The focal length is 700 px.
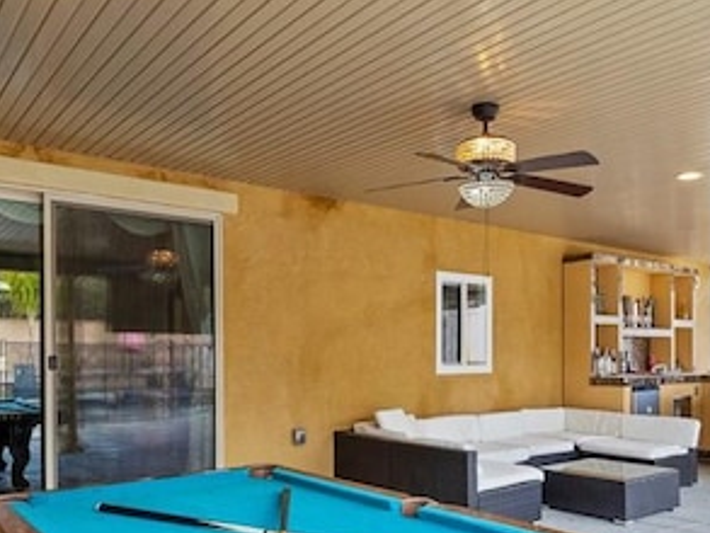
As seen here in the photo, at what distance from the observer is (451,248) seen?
6987 mm

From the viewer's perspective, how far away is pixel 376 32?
3.05 meters

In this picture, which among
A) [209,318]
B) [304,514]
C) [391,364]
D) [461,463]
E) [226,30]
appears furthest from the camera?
[391,364]

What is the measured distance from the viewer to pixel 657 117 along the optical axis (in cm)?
401

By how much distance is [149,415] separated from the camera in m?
5.13

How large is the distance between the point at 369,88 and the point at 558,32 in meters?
1.03

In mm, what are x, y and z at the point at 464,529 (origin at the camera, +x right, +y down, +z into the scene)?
(358, 862, 2188)

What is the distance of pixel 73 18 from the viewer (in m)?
2.98

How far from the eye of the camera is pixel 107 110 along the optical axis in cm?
406

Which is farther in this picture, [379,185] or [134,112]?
[379,185]

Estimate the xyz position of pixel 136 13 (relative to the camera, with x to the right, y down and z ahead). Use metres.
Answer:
(-0.86, -0.98, 2.93)

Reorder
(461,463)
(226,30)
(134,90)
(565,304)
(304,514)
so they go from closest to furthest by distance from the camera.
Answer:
(304,514), (226,30), (134,90), (461,463), (565,304)

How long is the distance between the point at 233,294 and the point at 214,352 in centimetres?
48

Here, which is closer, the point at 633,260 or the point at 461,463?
the point at 461,463

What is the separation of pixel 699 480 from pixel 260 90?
18.2 ft

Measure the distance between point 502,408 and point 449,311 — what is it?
1.24 metres

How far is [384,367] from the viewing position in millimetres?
6309

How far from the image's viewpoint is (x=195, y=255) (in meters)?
5.44

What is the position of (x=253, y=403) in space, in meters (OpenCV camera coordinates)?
(-0.80, 1.10, 5.47)

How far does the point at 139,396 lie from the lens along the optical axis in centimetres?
510

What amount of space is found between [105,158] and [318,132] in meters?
1.65

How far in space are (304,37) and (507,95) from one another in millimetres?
1189

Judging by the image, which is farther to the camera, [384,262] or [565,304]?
[565,304]
